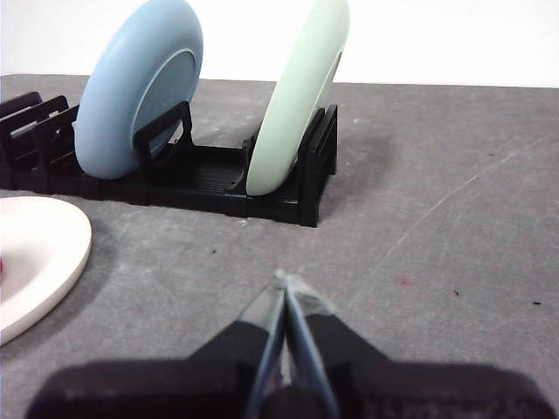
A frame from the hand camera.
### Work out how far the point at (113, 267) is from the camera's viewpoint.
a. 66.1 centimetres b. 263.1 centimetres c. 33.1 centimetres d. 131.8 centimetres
c. 33.1 centimetres

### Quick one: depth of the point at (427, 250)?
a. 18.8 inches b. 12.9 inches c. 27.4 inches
b. 12.9 inches

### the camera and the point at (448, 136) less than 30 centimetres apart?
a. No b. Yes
a. No

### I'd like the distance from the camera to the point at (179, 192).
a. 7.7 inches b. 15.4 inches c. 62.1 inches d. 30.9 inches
b. 15.4 inches

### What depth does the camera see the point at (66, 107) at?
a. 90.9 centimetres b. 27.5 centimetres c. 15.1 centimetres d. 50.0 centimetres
d. 50.0 centimetres

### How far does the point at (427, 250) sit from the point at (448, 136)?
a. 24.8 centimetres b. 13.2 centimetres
a. 24.8 centimetres

